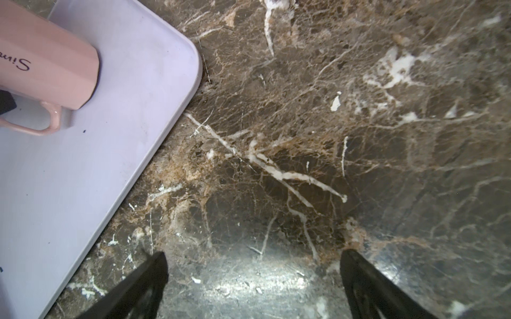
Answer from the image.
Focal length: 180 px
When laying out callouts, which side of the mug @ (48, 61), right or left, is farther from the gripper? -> Left
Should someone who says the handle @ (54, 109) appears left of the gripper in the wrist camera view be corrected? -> No
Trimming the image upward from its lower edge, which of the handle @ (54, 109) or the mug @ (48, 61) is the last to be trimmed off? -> The mug
